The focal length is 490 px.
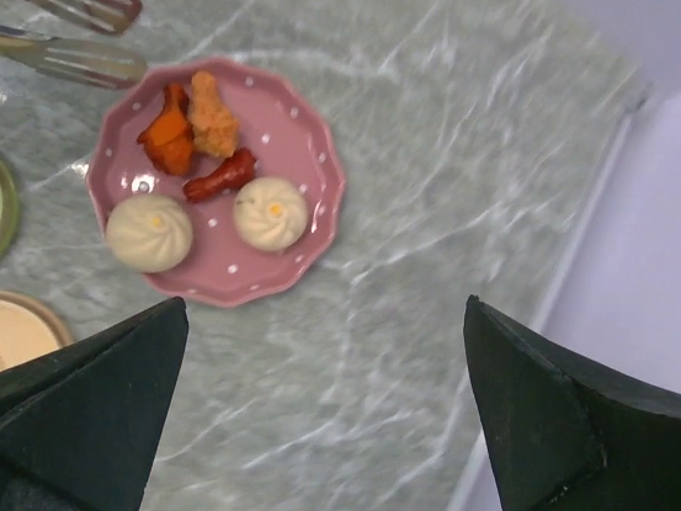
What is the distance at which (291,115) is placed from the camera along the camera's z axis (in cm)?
41.0

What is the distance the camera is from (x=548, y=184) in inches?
19.88

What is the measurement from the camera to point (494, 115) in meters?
0.49

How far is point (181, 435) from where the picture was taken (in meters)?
0.38

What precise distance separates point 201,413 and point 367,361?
0.15 meters

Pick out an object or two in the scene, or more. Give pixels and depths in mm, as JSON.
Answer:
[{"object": "pink dotted plate", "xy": [306, 154], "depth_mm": 415}]

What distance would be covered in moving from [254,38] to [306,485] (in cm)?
38.7

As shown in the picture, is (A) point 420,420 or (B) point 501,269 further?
(B) point 501,269

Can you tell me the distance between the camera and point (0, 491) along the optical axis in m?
0.07

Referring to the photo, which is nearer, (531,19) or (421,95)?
(421,95)

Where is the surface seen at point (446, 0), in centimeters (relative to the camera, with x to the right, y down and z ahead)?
(10.6, -25.4, 47.7)

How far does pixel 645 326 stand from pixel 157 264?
1.347ft

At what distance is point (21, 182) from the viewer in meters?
0.36

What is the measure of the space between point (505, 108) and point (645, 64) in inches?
7.85

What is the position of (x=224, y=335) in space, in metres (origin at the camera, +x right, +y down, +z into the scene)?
(-0.095, 0.066, 0.397)

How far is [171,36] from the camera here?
0.40 meters

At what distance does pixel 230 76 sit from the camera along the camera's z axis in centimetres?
39.3
